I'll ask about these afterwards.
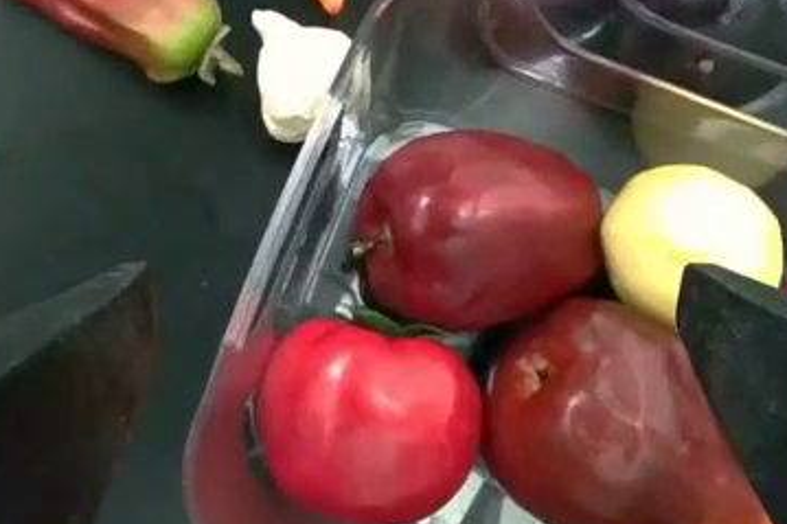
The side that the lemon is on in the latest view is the right.
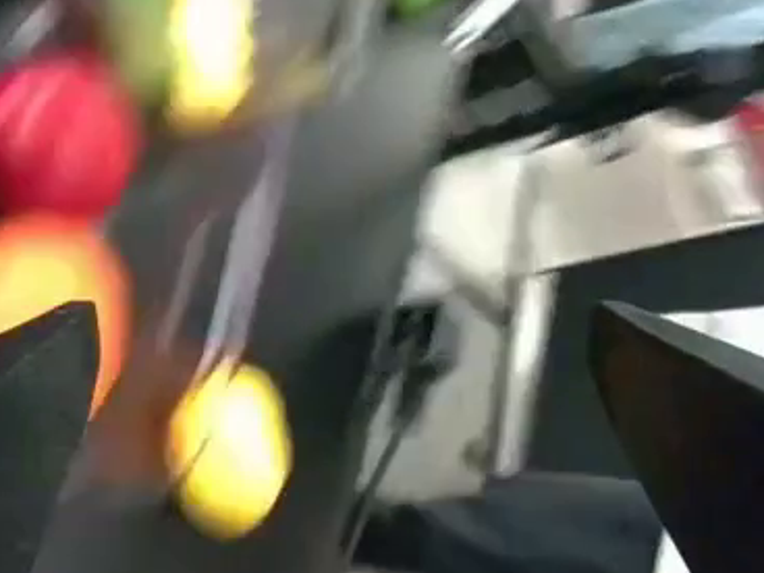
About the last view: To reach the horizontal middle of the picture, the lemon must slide right.
